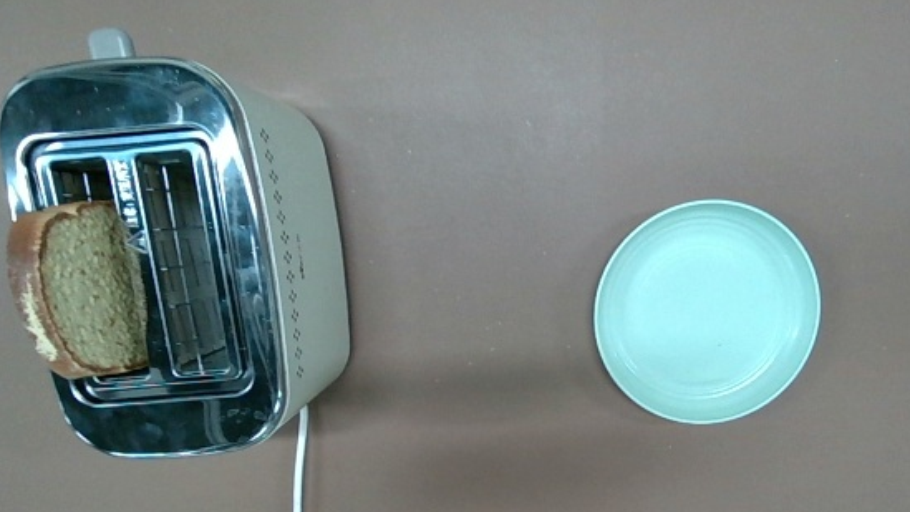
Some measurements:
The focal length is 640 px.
the blue plate @ (706,304) measured width (cm) = 20
more remote of the toaster @ (212,171) and the blue plate @ (706,304) = blue plate
distance between the toaster @ (212,171) and the blue plate @ (706,304) (cm) = 41
